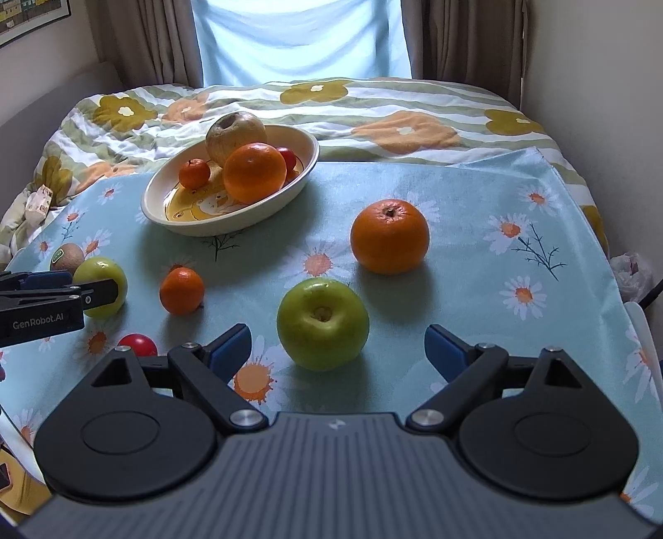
The range from the camera to the small red fruit located at <137, 345> is 0.17 m.
Point <517, 261> sits 0.22 m from the camera.
The orange located at <389, 236> appears at a camera distance of 0.20 m.
Looking at point <320, 84> and point <323, 209>, the camera sits closer to point <323, 209>.
Measured from the camera, the closer of point <407, 19> and point <414, 257> is point <414, 257>.
